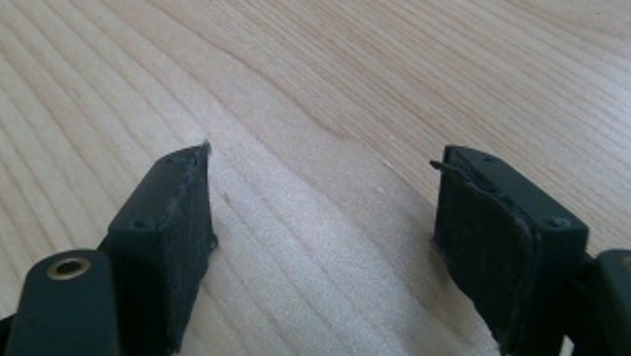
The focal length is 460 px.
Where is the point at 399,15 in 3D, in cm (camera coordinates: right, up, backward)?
(2.6, 5.2, -14.6)

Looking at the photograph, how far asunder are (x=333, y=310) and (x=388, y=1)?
100 mm

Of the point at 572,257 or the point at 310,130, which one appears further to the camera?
the point at 310,130

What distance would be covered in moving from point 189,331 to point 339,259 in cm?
3.6

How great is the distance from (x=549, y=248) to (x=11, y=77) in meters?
0.141

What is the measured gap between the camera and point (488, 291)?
0.258 ft

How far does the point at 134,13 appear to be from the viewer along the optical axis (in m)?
0.141

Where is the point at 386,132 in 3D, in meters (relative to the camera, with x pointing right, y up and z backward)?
(0.019, 0.012, -0.125)

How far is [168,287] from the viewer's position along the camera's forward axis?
0.214 feet

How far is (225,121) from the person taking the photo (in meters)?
0.124

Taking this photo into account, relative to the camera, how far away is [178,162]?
0.082m

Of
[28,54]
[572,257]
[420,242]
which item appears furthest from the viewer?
[28,54]

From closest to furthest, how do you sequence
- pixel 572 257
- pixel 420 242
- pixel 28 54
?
pixel 572 257 < pixel 420 242 < pixel 28 54

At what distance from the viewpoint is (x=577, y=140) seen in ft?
0.414

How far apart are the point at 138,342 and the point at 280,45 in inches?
3.81

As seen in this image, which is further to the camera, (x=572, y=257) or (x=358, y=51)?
(x=358, y=51)

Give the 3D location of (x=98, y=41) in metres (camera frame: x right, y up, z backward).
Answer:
(-0.067, 0.042, -0.135)

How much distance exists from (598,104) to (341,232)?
0.083 metres

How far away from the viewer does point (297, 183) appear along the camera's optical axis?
116mm

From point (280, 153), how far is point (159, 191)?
52mm

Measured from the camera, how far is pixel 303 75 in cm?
13.2

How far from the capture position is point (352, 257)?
4.24 inches

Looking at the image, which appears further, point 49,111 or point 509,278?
point 49,111
